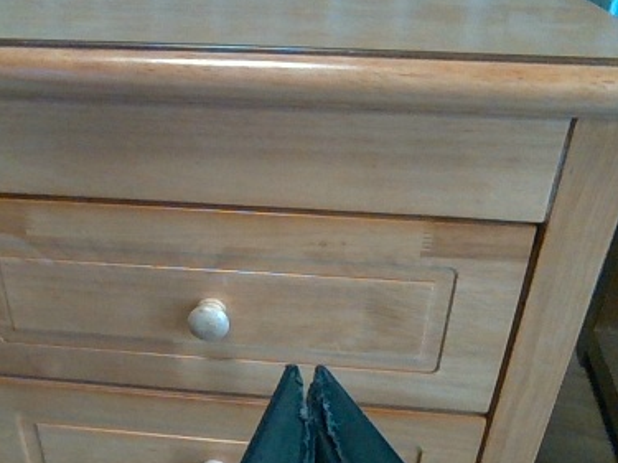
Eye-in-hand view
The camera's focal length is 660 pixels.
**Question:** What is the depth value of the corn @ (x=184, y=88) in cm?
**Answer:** not in frame

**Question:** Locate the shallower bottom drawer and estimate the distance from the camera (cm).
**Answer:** (x=122, y=457), 49 centimetres

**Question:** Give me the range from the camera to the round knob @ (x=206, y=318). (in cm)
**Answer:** 39 centimetres

